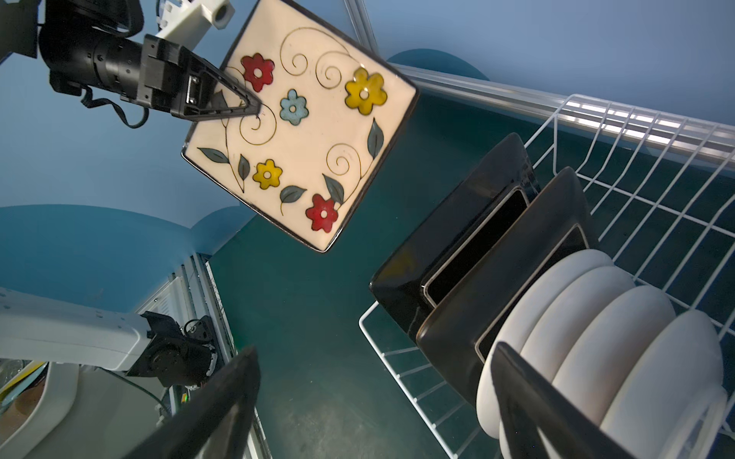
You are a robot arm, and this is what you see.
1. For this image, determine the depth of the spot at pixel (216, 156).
The camera sees the spot at pixel (216, 156) at a depth of 30.7 centimeters.
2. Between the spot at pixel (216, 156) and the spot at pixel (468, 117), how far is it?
The spot at pixel (468, 117) and the spot at pixel (216, 156) are 53.2 centimeters apart.
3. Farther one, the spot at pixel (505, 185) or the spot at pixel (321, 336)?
Ranking the spot at pixel (505, 185) and the spot at pixel (321, 336) by depth, the farther comes out as the spot at pixel (321, 336).
